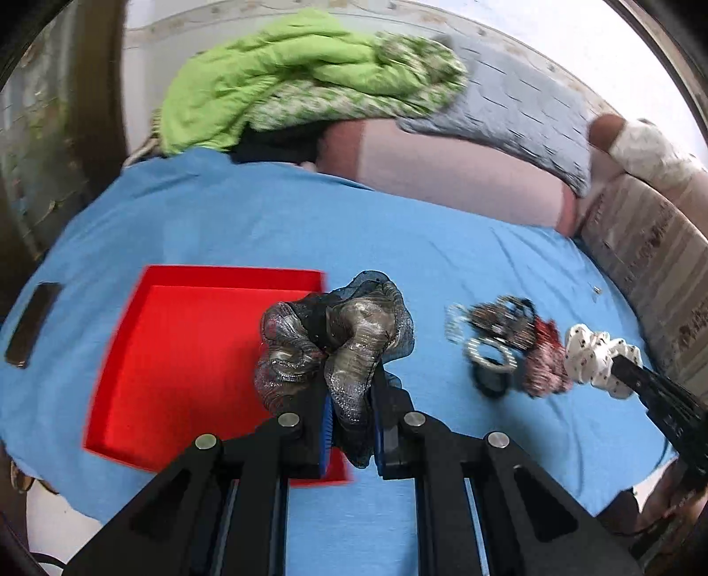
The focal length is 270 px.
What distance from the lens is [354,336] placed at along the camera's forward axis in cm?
10.7

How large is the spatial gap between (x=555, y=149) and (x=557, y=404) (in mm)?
711

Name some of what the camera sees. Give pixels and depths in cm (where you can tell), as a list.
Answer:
- silver-grey metallic scrunchie [336,337]: 11.8 cm
- blue sheet [310,231]: 43.7 cm
- red patterned scrunchie [547,355]: 26.7 cm
- white scrunchie [593,350]
- pink pillow [443,173]: 60.0 cm
- red tray [177,355]: 23.7 cm

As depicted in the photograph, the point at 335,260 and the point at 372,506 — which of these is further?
the point at 335,260

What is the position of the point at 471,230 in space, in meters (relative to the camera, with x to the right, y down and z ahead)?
(0.266, -0.146, 0.553)

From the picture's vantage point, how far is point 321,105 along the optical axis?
52.2 centimetres

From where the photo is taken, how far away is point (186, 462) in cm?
5.1

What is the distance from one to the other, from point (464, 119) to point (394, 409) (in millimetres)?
689

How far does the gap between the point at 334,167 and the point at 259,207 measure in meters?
0.259

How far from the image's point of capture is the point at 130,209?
0.383m

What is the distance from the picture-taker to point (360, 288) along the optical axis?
0.129 m

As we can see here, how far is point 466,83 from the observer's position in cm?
48.0

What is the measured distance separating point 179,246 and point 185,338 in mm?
177

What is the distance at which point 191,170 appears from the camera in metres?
0.499

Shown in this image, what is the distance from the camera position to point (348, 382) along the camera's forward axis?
0.097 metres

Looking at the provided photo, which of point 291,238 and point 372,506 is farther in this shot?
point 291,238

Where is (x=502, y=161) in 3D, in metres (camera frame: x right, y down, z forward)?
(0.406, -0.363, 0.588)

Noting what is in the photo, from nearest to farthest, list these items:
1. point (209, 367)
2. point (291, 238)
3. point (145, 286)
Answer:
point (209, 367)
point (145, 286)
point (291, 238)
